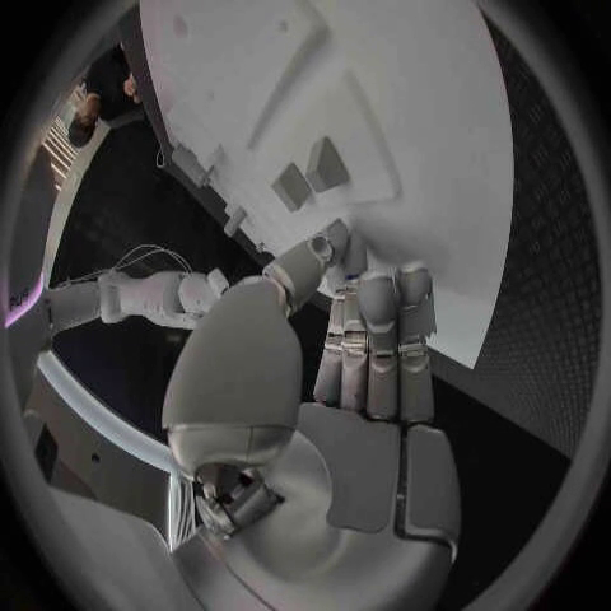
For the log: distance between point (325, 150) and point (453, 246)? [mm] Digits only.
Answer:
76
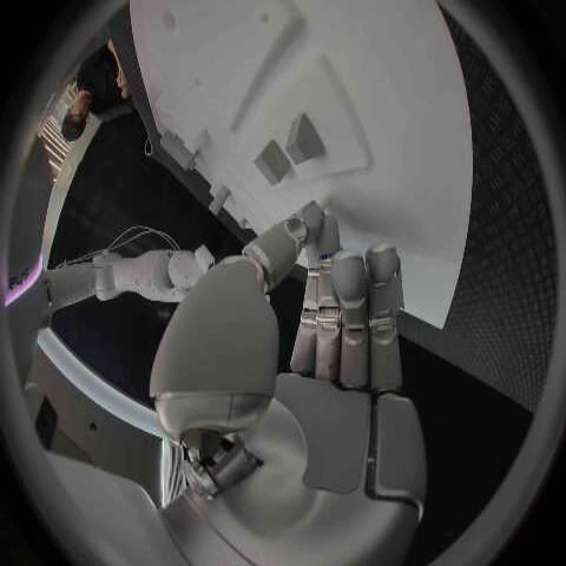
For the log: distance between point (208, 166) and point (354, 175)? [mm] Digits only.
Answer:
247
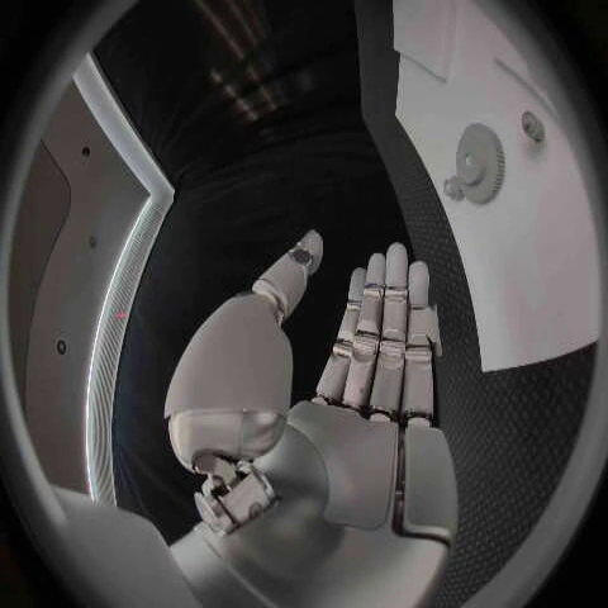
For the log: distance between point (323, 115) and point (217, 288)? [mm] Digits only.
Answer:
1120
